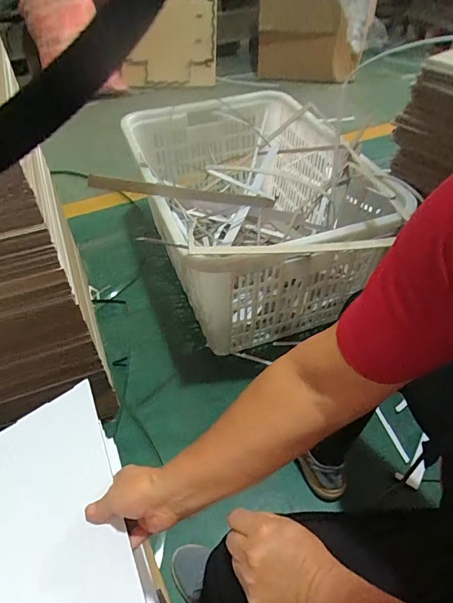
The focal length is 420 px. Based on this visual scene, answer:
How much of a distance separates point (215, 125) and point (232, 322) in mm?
744

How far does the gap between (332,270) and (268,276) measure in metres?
0.184

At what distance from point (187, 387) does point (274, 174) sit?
2.376 feet

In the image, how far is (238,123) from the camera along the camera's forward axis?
56.52 inches

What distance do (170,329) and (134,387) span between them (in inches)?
8.42

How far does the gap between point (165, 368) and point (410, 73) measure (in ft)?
6.613

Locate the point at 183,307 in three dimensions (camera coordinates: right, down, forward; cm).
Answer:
(-13.5, 2.0, 131.1)

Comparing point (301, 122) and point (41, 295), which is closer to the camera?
point (41, 295)

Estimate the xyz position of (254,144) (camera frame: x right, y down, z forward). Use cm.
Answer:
(10.2, -56.5, 149.3)

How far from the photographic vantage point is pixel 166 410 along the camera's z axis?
1.073 m

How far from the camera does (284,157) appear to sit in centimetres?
130.8

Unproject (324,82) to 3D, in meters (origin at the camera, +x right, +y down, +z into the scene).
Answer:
(0.511, -1.137, 2.163)

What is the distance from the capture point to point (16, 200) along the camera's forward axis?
1.904 ft

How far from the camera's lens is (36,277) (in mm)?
676

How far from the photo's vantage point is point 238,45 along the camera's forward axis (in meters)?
2.420

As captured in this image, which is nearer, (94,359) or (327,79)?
(94,359)

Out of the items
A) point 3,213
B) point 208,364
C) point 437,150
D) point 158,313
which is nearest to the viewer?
point 3,213

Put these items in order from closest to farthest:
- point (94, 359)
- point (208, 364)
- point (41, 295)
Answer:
1. point (41, 295)
2. point (94, 359)
3. point (208, 364)

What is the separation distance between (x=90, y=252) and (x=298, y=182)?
76.3 centimetres

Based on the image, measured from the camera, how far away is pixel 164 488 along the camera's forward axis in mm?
419

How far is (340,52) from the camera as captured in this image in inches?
79.25

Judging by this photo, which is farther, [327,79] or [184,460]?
[327,79]

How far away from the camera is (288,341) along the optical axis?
1.221 m
